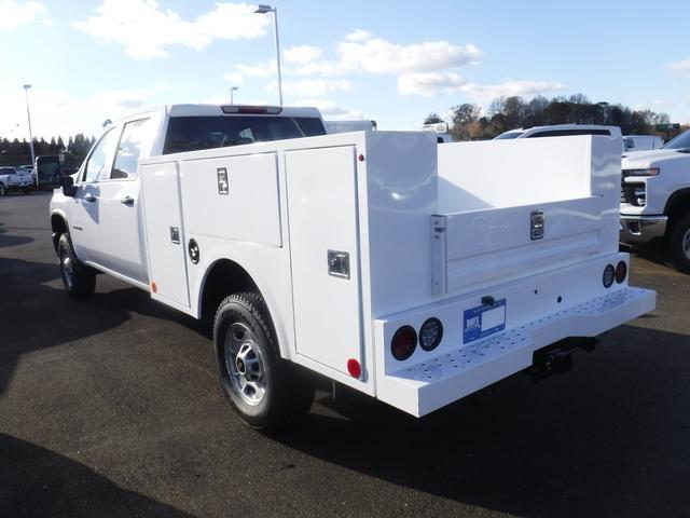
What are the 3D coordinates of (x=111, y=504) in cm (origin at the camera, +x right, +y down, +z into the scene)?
(-121, 128, 311)

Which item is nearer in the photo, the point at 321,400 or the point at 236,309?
the point at 236,309

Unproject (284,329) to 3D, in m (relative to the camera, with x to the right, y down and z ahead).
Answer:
(-0.33, 0.38, 3.23)

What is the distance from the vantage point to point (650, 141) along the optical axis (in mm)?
23375

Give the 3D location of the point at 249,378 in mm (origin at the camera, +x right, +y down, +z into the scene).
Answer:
(-606, 757, 3793)

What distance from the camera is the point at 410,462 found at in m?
3.42

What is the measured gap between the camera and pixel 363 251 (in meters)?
2.64

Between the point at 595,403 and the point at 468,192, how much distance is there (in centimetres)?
171

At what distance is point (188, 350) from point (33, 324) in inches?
90.9

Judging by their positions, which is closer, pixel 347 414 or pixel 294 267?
pixel 294 267

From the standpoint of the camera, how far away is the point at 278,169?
10.0ft

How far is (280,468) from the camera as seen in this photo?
11.1 feet

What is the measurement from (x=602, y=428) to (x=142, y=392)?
10.7ft

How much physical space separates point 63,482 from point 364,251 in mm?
2207

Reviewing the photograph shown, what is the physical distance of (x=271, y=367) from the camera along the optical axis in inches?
134

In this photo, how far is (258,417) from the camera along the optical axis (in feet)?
11.9

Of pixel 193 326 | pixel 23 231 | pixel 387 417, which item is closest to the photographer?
pixel 387 417

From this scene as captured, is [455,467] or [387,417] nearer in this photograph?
[455,467]

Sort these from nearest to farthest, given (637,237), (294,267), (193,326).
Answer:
(294,267)
(193,326)
(637,237)

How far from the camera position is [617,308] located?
364cm

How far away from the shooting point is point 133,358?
5340mm

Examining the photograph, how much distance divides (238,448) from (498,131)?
125 ft

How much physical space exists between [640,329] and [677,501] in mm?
2952
